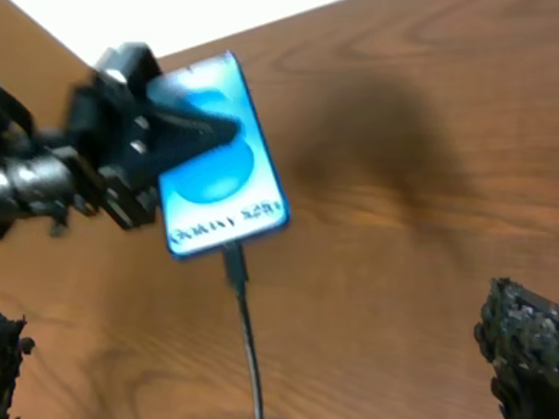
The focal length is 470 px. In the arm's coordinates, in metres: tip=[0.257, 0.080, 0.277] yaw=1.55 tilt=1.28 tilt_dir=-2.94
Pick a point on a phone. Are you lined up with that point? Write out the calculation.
Phone: at (224, 197)
Spot straight below the gripper: below the image
Gap right in the image ≈ -0.076 m
Gap up in the image ≈ 0.141 m
Image right, in the arm's axes = (cos(yaw), sin(yaw)) = (cos(1.55), sin(1.55)) = (0.021, 1.000)
Image up, in the arm's axes = (-sin(yaw), cos(yaw)) = (-1.000, 0.021)
Move = gap right × image right + gap up × image up = -0.076 × (0.021, 1.000) + 0.141 × (-1.000, 0.021) = (-0.143, -0.073) m
Goal = tip + move = (0.257, 0.080) + (-0.143, -0.073) = (0.114, 0.007) m
Distance to move = √((-0.143)² + (-0.073)²) = 0.161 m
Lined up (within 0.02 m)? 0.161 ≥ 0.02, so no
